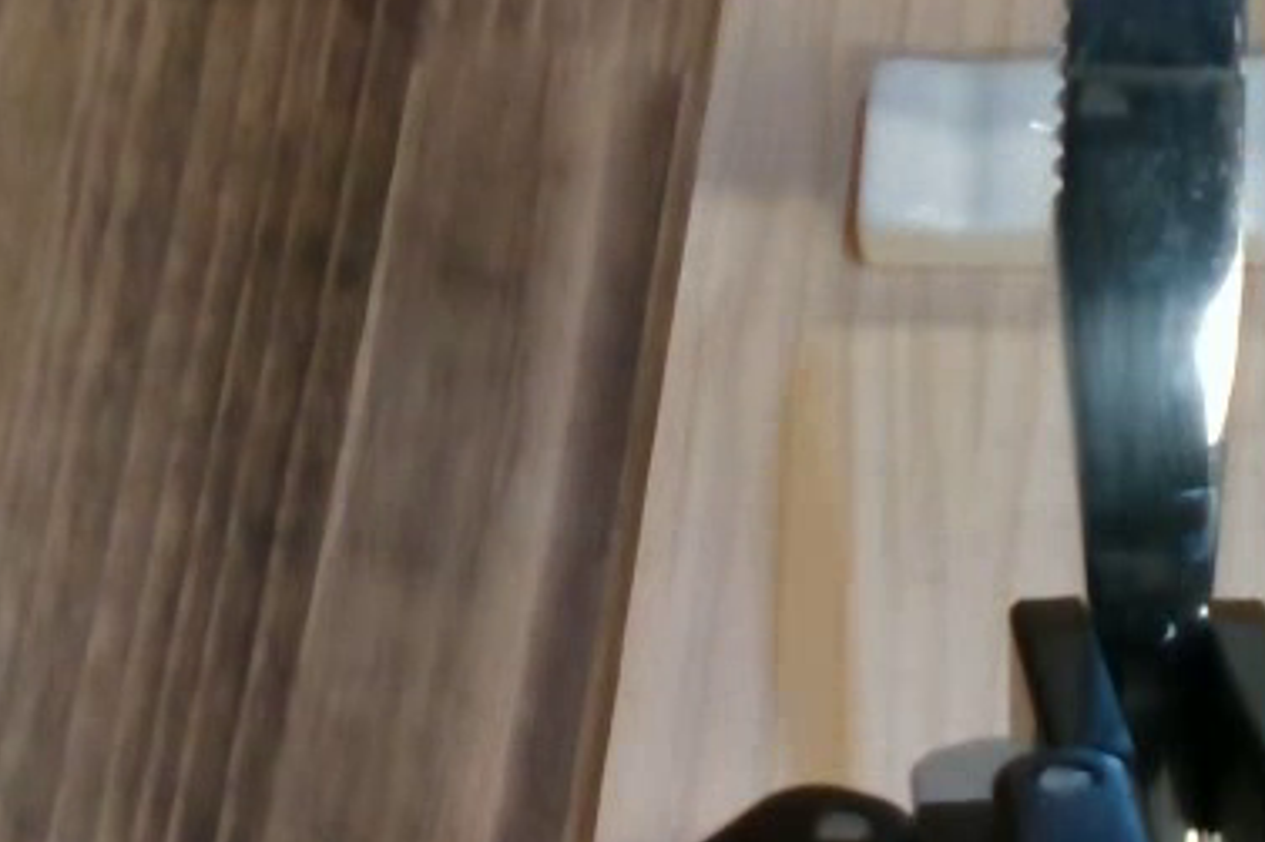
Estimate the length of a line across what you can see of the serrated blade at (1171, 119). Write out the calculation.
Actual size ≈ 1.3 cm
Opposite edges: (1066, 118), (1241, 121)
Size in pixels = √((1241 − 1066)² + (121 − 118)²) = 175 px
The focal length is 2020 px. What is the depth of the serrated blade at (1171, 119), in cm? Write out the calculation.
Distance from the camera = focal length × actual size ÷ size in pixels = 2020 × 1.3 ÷ 175 = 15.0 cm
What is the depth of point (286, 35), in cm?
35.9
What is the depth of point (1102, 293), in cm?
16.1
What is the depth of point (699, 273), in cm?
45.3
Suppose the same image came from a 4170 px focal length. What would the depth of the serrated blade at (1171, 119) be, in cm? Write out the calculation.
Distance from the camera = focal length × actual size ÷ size in pixels = 4170 × 1.3 ÷ 175 = 31.0 cm
